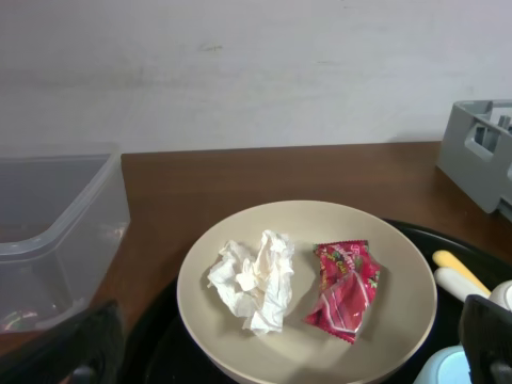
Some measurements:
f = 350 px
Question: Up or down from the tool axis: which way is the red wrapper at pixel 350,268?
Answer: down

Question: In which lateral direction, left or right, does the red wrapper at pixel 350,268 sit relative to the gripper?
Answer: right

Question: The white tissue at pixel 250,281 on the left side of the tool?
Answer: yes

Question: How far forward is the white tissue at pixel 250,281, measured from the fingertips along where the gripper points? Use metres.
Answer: 0.150 m

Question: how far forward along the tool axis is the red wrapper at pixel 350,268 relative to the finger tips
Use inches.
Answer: 6.8 in

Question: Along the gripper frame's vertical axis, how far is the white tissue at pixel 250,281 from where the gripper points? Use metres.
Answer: down 0.116 m

